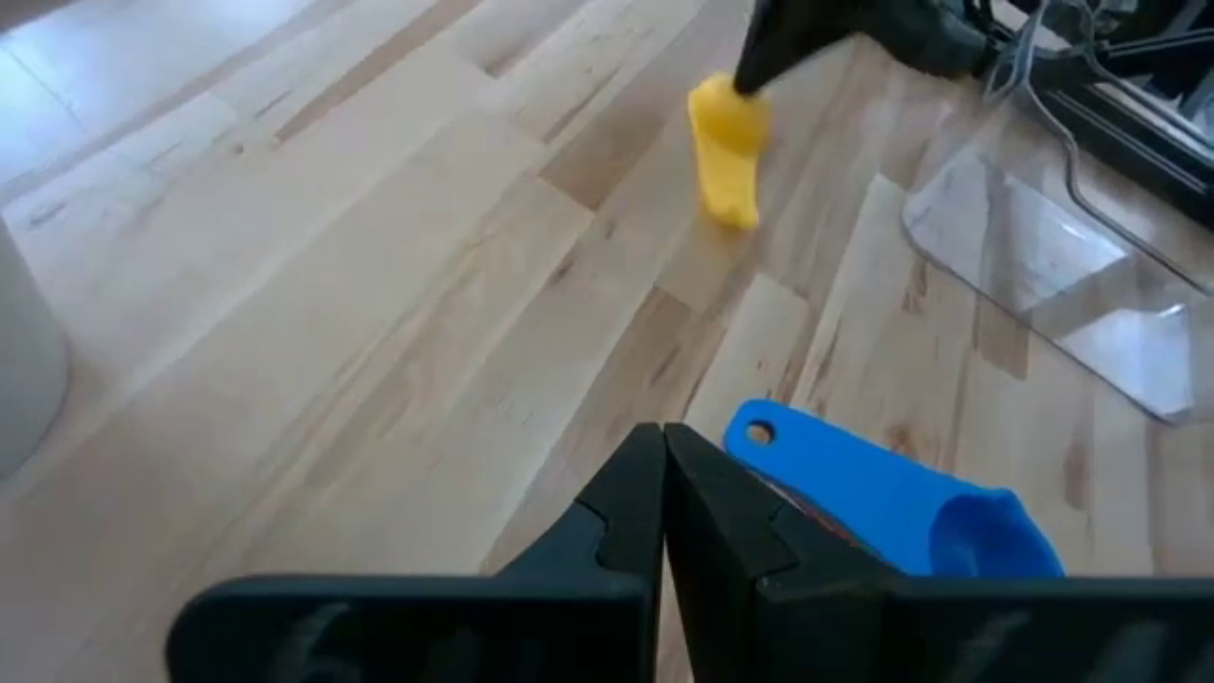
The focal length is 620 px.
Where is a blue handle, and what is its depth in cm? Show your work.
Location: (945, 528)
Endpoints: (726, 444), (1063, 571)
Size in pixels = √((1063 - 726)² + (571 - 444)²) = 360 px
Physical size ≈ 13.2 cm
Distance = focal length × physical size / size in pixels = 620 × 13.2 / 360 = 22.7 cm
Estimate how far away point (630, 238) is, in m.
0.322
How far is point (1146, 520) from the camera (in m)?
0.348
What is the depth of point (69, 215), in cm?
23.5
